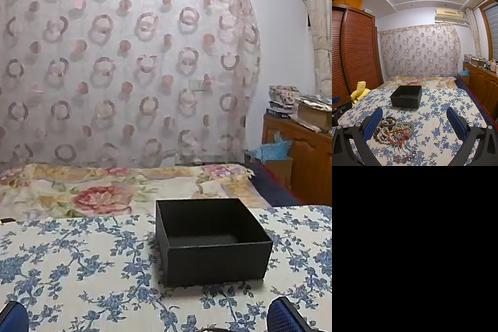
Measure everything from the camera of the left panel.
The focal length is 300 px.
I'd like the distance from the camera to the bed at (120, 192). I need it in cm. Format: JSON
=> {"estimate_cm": 130.1}
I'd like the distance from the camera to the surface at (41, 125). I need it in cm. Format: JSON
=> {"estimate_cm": 205.7}
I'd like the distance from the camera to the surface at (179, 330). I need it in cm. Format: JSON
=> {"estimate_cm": 26.4}
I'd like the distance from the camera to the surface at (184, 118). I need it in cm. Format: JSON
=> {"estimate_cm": 228.0}
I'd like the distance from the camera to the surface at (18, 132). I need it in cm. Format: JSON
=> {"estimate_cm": 203.2}
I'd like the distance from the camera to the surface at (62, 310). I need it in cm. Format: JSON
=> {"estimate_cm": 28.0}
